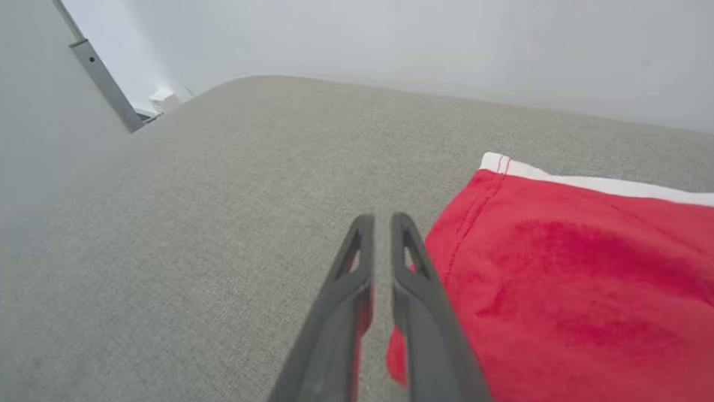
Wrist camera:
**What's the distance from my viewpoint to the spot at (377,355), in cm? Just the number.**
18.8

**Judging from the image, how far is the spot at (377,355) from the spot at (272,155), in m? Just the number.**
0.232

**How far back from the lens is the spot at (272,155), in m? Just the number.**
0.362

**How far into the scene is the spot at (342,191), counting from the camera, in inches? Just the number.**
11.6

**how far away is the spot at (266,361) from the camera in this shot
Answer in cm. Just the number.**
20.7

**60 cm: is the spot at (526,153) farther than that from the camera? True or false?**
false

